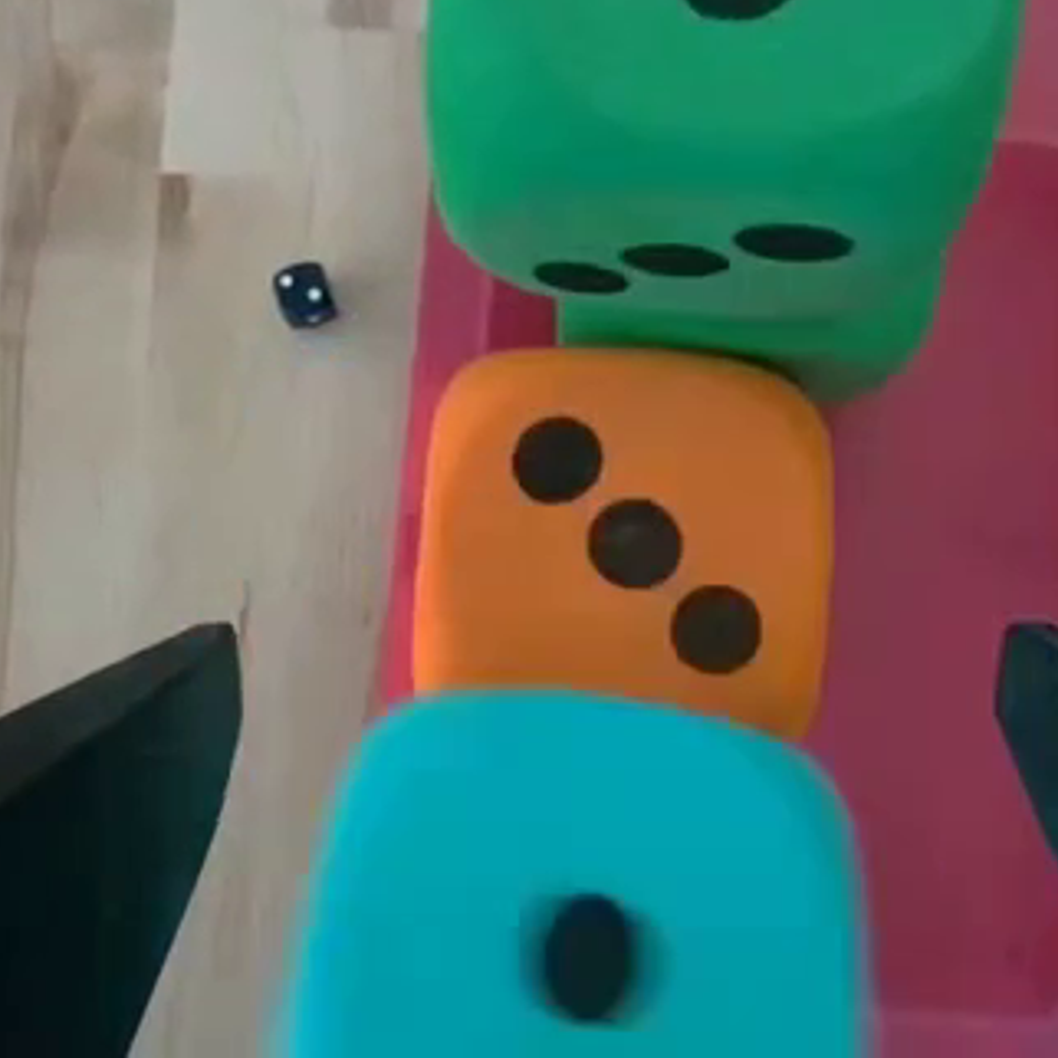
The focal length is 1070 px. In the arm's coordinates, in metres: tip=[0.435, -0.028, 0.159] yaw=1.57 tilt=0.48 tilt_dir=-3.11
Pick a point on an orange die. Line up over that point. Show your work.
Orange die: at (619, 547)
Going straight down, the gripper lands at: (594, 644)
Offset right in the image ≈ 0.005 m
Offset up in the image ≈ 0.018 m
Image right, in the arm's axes = (cos(yaw), sin(yaw)) = (cos(1.57), sin(1.57)) = (0.001, 1.000)
Image up, in the arm's axes = (-sin(yaw), cos(yaw)) = (-1.000, 0.001)
Move = offset right × image right + offset up × image up = 0.005 × (0.001, 1.000) + 0.018 × (-1.000, 0.001) = (-0.018, 0.005) m
New position = tip + move = (0.435, -0.028) + (-0.018, 0.005) = (0.417, -0.023) m
Distance to move = √((-0.018)² + 0.005²) = 0.019 m
Already lined up (within 0.02 m)? 0.019 < 0.02, so yes
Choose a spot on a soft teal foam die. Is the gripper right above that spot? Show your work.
Soft teal foam die: at (570, 875)
Going straight down, the gripper lands at: (594, 644)
Offset right in the image ≈ -0.005 m
Offset up in the image ≈ -0.031 m
Image right, in the arm's axes = (cos(yaw), sin(yaw)) = (cos(1.57), sin(1.57)) = (0.001, 1.000)
Image up, in the arm's axes = (-sin(yaw), cos(yaw)) = (-1.000, 0.001)
Move = offset right × image right + offset up × image up = -0.005 × (0.001, 1.000) + (-0.031) × (-1.000, 0.001) = (0.031, -0.005) m
New position = tip + move = (0.435, -0.028) + (0.031, -0.005) = (0.466, -0.033) m
Distance to move = √(0.031² + (-0.005)²) = 0.031 m
Lined up (within 0.02 m)? 0.031 ≥ 0.02, so no
